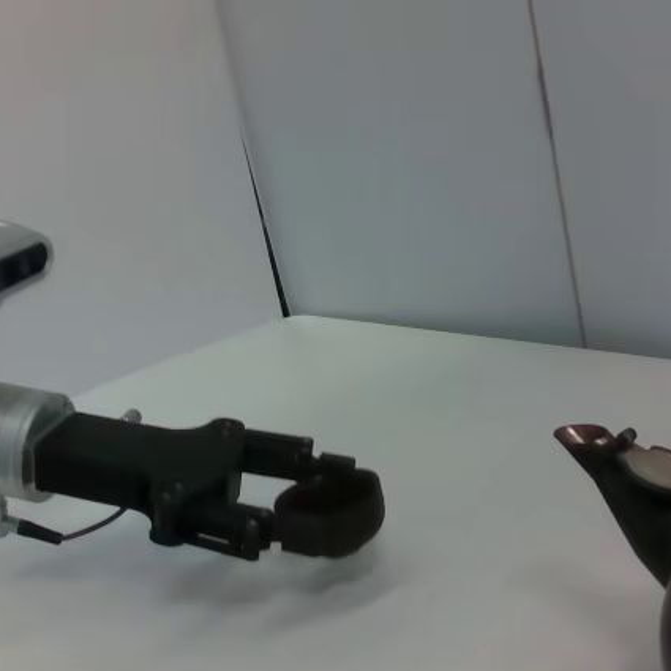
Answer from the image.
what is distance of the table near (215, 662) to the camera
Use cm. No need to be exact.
Approximately 41 cm.
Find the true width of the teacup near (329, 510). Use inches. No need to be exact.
Close to 2 in.
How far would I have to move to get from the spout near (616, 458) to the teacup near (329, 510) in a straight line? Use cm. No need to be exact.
Around 14 cm, point to point.
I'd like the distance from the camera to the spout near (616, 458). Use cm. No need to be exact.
The depth is 33 cm.
